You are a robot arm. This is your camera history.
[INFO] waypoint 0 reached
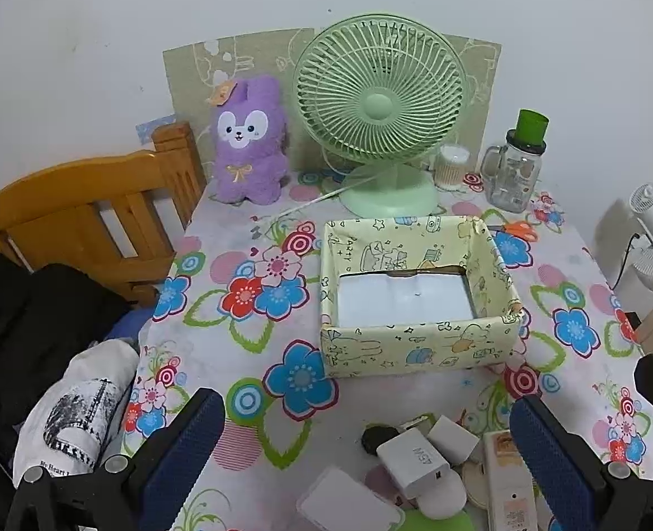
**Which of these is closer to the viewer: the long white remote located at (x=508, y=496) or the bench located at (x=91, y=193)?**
The long white remote

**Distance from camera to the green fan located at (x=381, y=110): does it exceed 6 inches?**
Yes

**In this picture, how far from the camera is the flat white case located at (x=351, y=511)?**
9.7 inches

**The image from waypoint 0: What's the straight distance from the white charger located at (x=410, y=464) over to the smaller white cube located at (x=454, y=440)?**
1.9 inches

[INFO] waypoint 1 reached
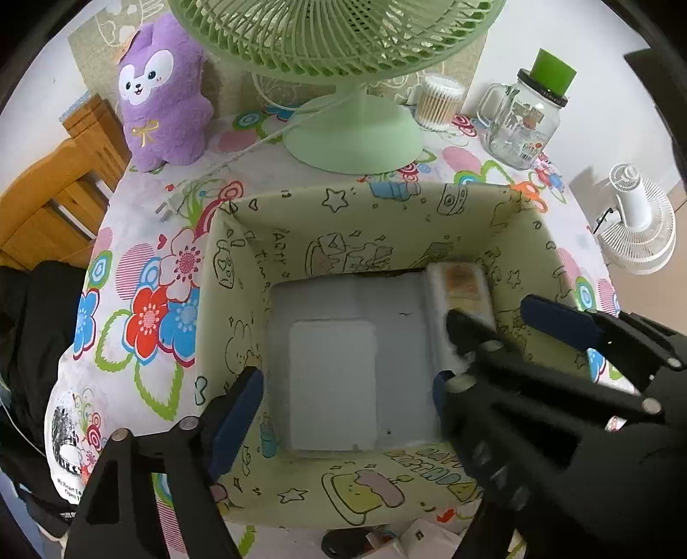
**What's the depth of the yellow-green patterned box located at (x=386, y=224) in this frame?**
5.7 inches

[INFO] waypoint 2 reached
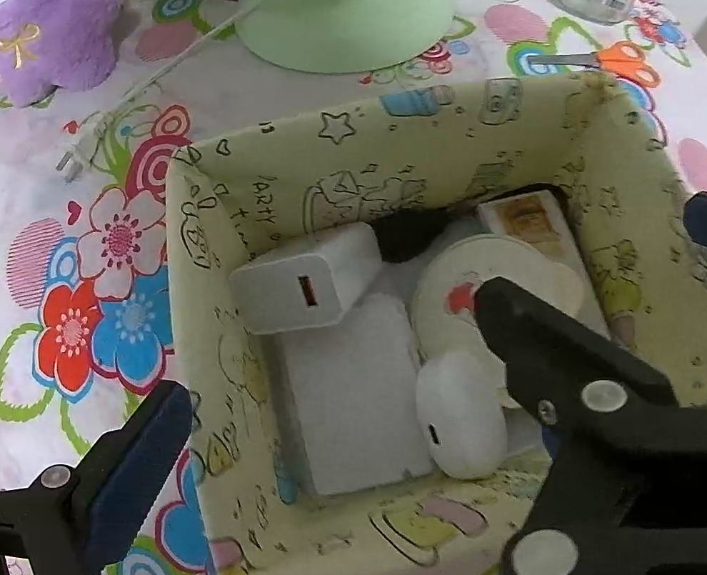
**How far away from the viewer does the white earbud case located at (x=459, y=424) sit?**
6.0 inches

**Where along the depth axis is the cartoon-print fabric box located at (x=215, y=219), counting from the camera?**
6.6 inches

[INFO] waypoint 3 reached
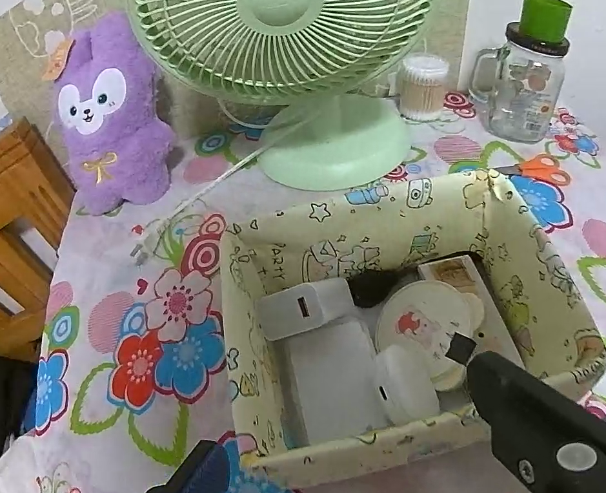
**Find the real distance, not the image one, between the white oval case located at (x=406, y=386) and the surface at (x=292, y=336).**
3.4 inches

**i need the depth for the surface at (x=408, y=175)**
15.8 inches

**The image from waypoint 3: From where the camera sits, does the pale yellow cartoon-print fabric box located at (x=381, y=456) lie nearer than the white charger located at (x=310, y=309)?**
Yes

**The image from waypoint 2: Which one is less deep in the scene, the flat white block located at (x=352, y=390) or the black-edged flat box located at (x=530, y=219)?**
The flat white block

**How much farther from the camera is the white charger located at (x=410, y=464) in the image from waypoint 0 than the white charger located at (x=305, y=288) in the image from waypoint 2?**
3.8 inches

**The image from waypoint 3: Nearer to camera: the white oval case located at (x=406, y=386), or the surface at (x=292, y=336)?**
The white oval case located at (x=406, y=386)

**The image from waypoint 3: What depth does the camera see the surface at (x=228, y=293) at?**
8.8 inches

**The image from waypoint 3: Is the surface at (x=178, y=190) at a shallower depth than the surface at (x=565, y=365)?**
No

